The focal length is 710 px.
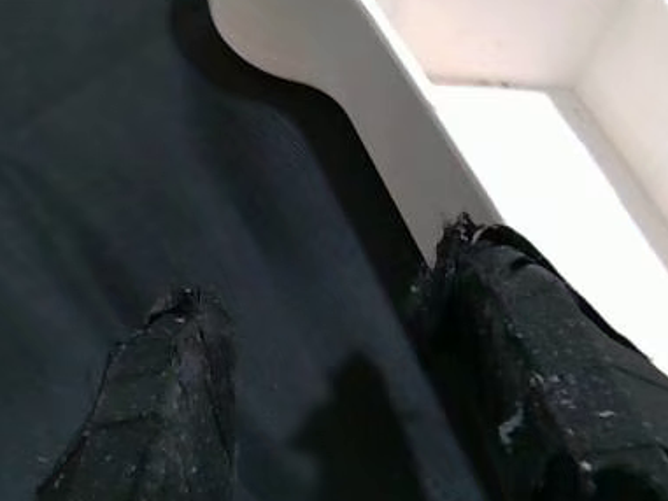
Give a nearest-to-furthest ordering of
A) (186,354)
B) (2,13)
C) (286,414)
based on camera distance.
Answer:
1. (186,354)
2. (286,414)
3. (2,13)

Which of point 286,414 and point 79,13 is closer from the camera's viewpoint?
point 286,414

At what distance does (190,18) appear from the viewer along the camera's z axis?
20.3 cm

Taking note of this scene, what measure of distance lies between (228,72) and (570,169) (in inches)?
3.72

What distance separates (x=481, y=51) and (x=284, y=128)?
0.055m

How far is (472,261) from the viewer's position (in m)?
0.091

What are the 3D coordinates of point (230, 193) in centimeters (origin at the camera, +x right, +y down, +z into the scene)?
(-2.6, -1.4, 17.4)

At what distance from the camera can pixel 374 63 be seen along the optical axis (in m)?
0.150

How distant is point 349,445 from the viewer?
0.471ft

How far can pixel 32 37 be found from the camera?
196 mm

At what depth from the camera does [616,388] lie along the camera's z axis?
67 mm

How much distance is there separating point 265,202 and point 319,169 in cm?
1.7

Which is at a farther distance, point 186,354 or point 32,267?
point 32,267

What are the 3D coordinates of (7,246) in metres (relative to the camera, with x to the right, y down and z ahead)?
(-0.077, -0.001, 0.162)

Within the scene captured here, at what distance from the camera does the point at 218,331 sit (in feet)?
0.304

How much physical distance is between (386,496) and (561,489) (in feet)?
0.263

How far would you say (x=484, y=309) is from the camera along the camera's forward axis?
8.2 cm

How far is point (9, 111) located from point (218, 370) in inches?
5.13

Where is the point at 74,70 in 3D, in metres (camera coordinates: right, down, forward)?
(-0.072, -0.050, 0.191)

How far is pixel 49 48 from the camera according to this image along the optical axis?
194 millimetres

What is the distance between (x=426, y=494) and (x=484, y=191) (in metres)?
0.060

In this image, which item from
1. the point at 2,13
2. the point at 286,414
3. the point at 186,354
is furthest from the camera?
the point at 2,13
